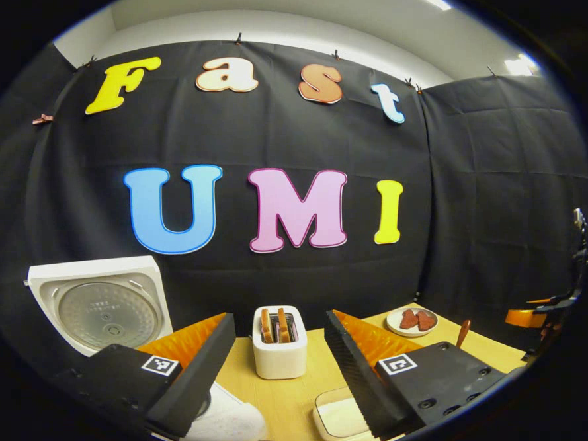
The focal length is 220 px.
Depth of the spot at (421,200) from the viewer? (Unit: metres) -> It's about 0.914 m away.
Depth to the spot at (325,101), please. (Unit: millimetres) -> That's 728 mm.
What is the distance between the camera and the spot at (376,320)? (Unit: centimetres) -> Roughly 69.5 cm from the viewpoint.
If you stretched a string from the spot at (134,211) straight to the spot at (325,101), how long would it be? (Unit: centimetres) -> It's about 84.1 cm.
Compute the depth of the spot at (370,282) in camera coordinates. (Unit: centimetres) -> Maybe 80.7 cm.
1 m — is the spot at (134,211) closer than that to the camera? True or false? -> true
